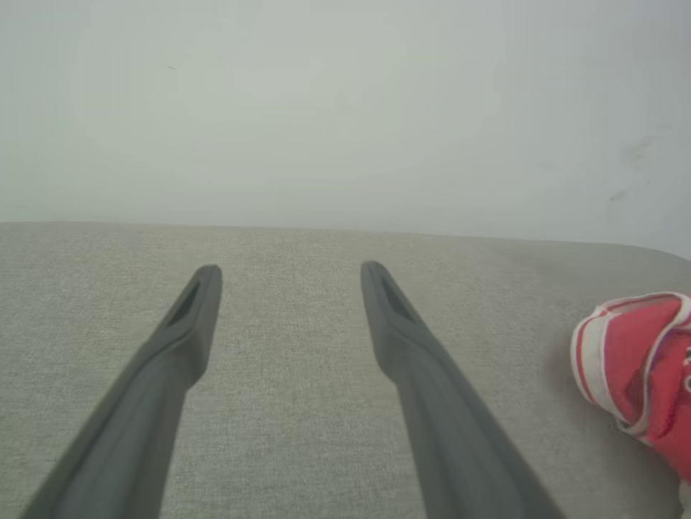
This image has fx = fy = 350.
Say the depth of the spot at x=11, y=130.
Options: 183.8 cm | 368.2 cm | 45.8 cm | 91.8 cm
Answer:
45.8 cm
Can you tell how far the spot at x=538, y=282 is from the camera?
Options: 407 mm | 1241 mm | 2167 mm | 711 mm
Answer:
407 mm
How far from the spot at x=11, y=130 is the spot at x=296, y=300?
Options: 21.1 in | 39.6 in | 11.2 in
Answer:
21.1 in
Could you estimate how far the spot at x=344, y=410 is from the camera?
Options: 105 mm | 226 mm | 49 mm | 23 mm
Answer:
226 mm
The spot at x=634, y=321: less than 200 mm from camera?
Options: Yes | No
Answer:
No
